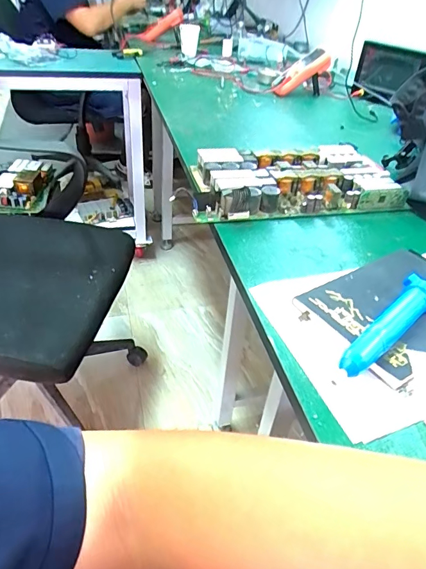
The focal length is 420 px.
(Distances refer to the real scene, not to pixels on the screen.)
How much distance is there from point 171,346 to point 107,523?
1.28 meters

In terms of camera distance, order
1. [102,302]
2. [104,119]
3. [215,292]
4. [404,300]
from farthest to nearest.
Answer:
1. [104,119]
2. [215,292]
3. [102,302]
4. [404,300]

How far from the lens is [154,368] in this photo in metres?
1.43

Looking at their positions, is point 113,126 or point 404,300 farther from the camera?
point 113,126

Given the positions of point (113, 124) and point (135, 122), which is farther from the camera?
point (113, 124)

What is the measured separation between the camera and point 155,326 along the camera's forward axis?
5.177 feet

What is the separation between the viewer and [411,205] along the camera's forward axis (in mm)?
700

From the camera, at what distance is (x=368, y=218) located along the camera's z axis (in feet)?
2.24

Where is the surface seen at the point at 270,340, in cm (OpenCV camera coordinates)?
(6.0, 5.8, 43.3)

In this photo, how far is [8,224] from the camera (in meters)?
1.16

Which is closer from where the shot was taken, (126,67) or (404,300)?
(404,300)

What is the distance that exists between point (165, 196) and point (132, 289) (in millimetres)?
509

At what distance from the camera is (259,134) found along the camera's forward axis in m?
0.97

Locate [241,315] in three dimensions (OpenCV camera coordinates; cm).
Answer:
(6.9, 7.6, 101.2)

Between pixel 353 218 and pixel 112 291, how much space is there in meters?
0.56

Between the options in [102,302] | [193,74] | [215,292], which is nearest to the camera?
[102,302]

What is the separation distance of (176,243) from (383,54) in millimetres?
1102

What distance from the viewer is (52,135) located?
233.3 centimetres

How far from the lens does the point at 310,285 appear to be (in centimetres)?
51.0

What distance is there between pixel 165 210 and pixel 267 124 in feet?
3.08

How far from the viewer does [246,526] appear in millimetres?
200

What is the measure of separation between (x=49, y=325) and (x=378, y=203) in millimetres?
650

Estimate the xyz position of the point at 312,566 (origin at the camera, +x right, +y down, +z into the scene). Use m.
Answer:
(0.044, 0.124, 0.183)
